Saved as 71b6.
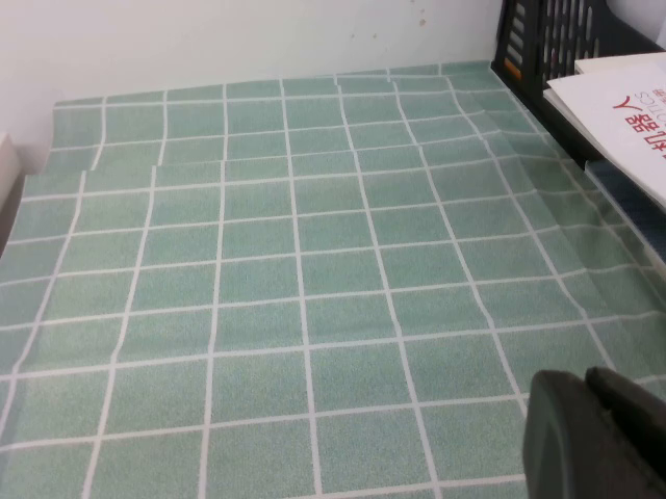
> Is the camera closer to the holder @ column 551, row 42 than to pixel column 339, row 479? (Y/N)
N.
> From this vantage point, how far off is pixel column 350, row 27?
Pixel column 350, row 27 lies at roughly 60 centimeters from the camera.
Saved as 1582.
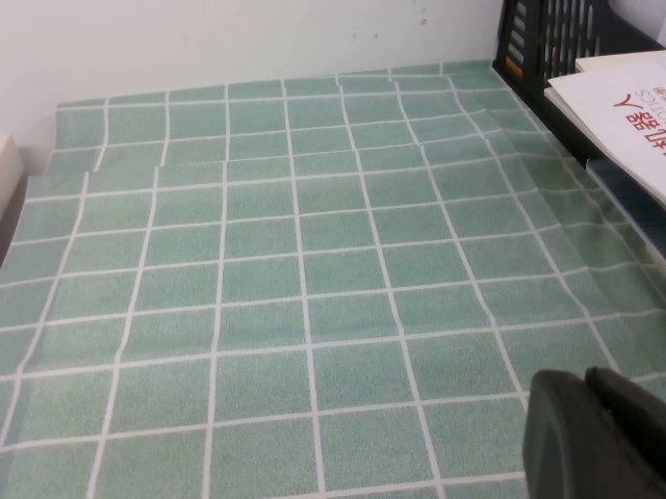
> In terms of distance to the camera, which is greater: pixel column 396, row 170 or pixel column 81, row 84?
Out of pixel column 396, row 170 and pixel column 81, row 84, the one further from the camera is pixel column 81, row 84.
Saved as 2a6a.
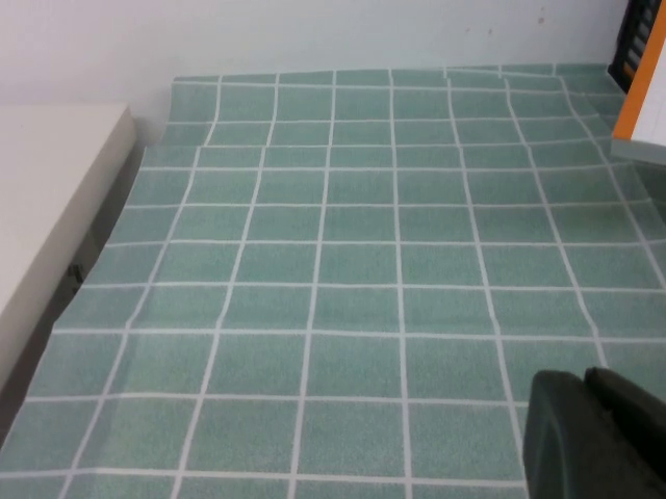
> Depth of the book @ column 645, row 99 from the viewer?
The book @ column 645, row 99 lies at roughly 33 centimeters from the camera.
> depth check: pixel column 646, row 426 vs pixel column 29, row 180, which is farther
In terms of distance to the camera, between pixel column 646, row 426 and pixel column 29, row 180 the larger belongs to pixel column 29, row 180.
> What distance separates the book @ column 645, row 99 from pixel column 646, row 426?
The distance from the book @ column 645, row 99 to pixel column 646, row 426 is 28 centimeters.
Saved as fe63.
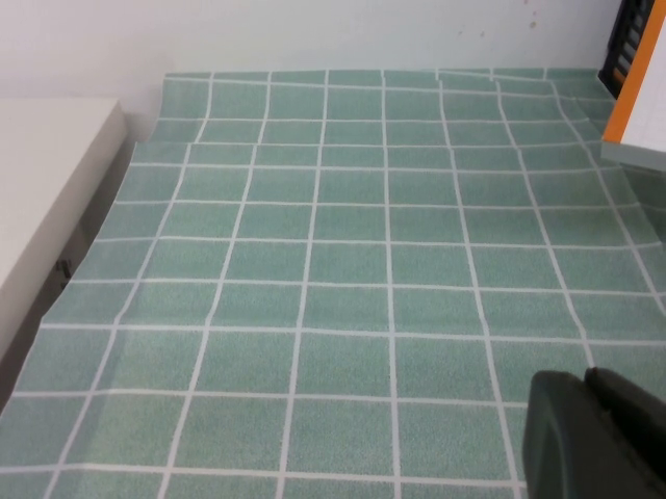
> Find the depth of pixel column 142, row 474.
The range from the camera to pixel column 142, row 474 is 30 centimeters.
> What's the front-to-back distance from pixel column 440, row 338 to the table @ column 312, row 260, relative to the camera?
The table @ column 312, row 260 is more remote from the camera than pixel column 440, row 338 by 6 centimeters.
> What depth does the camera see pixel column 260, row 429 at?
Pixel column 260, row 429 appears at a camera distance of 32 centimeters.
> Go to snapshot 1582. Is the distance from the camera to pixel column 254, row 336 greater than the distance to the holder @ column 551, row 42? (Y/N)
N.
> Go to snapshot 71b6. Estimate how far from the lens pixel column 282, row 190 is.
The distance from the camera to pixel column 282, row 190 is 48 centimeters.
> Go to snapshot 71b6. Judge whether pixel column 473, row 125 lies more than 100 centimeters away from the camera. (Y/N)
N.
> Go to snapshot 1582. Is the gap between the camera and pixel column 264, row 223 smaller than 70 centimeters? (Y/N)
Y.
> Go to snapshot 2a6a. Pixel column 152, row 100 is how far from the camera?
Along the camera's viewing axis, pixel column 152, row 100 is 63 centimeters out.
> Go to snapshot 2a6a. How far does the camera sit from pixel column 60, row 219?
The distance from the camera to pixel column 60, row 219 is 46 centimeters.
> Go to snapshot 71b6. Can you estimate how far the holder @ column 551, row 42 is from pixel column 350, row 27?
A string stretched from pixel column 350, row 27 to the holder @ column 551, row 42 would measure 19 centimeters.
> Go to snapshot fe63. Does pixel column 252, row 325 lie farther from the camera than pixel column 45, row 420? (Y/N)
Y.
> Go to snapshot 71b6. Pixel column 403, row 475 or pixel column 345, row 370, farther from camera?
Ranking pixel column 403, row 475 and pixel column 345, row 370 by depth, the farther comes out as pixel column 345, row 370.
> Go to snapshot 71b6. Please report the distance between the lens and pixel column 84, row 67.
From the look of it, pixel column 84, row 67 is 58 centimeters from the camera.
